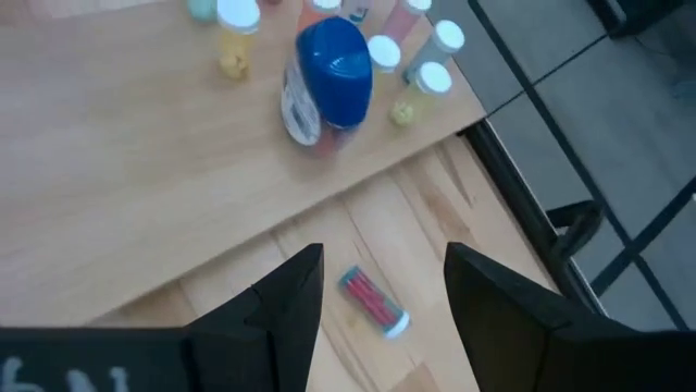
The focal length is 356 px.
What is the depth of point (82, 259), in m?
0.209
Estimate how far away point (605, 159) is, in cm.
183.7
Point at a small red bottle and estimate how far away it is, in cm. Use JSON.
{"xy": [372, 301], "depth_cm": 29.5}
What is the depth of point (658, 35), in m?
2.371
